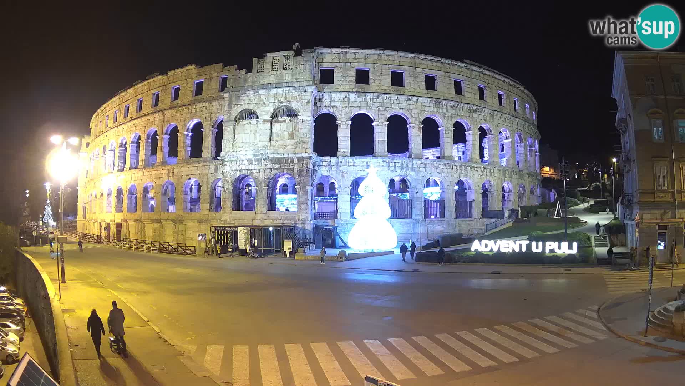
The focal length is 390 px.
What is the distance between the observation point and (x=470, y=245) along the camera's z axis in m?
34.2

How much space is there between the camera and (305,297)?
54.4 ft

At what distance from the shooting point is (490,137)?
42.2 meters

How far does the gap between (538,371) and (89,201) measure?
2560 inches

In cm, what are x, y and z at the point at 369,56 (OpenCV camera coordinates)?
(259, -1294, 3712)

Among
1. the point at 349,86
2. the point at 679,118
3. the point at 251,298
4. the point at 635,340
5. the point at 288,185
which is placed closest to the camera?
the point at 635,340

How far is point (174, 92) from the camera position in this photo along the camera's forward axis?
1719 inches

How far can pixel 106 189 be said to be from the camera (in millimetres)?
51781

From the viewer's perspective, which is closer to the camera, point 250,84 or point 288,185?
point 250,84

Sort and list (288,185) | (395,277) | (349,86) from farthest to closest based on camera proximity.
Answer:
(288,185)
(349,86)
(395,277)

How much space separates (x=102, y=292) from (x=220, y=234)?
16944mm

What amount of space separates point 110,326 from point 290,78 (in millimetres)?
29266

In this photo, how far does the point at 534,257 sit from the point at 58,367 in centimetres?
2514

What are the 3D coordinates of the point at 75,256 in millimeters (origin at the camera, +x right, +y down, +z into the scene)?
(-23795, 5667, 34844)

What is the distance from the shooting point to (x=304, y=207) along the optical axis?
35.4 metres

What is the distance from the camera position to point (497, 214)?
132 ft

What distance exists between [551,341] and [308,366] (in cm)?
682

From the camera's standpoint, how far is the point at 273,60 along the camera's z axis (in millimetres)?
36812

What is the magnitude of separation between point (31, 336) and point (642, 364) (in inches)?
1141

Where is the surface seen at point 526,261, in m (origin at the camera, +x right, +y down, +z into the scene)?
(11.98, 4.44, 25.56)

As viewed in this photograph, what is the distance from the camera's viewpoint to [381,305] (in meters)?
15.1

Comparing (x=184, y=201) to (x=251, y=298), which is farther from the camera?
(x=184, y=201)
